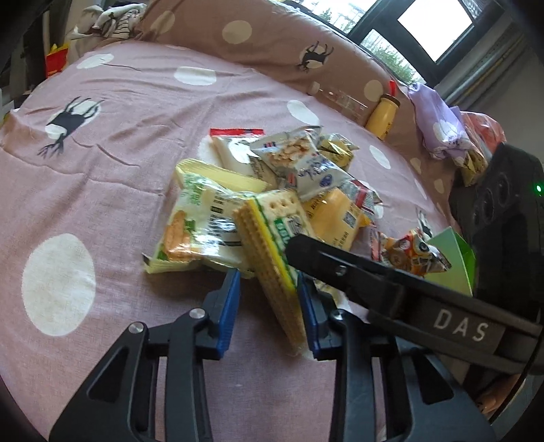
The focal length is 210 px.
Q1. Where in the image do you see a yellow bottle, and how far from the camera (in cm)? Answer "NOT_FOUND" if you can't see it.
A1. <383, 117>, 47.4 cm

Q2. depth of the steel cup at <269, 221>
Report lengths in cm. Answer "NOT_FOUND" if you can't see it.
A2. NOT_FOUND

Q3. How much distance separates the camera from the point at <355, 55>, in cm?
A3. 39.8 cm.

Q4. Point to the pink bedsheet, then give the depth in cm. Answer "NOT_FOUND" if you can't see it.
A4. <119, 187>, 12.9 cm

